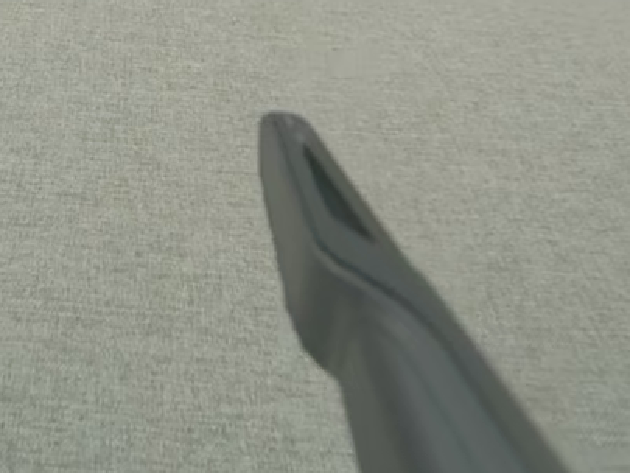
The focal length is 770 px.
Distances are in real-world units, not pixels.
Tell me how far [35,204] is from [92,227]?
0.79 inches

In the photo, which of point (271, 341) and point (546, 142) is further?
point (546, 142)

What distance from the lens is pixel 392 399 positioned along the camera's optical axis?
0.075 metres

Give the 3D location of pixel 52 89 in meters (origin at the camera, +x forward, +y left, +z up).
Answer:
(0.262, 0.092, 0.052)

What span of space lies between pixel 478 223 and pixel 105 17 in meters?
0.163

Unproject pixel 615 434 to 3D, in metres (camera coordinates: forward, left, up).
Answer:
(0.226, -0.070, -0.047)

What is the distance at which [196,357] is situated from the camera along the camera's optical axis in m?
0.205

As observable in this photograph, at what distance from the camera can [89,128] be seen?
0.826ft

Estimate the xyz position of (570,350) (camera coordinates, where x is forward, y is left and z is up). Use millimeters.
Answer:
(240, -65, -28)

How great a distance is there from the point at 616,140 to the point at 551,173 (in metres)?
0.040

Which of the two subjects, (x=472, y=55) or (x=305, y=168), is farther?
(x=472, y=55)

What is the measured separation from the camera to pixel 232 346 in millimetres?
210

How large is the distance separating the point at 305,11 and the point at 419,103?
75mm

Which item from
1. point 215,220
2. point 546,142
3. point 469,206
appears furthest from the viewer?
point 546,142

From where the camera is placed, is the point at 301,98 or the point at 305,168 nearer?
the point at 305,168

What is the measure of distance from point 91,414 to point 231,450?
3.4 cm

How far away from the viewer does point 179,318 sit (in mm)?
211

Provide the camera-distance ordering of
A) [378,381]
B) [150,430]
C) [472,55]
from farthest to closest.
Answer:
[472,55] > [150,430] > [378,381]

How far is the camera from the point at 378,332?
3.10 inches

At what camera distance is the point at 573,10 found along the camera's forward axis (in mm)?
408

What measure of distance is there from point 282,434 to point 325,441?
0.010m

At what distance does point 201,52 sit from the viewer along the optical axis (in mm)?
301

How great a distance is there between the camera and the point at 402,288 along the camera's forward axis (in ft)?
0.268
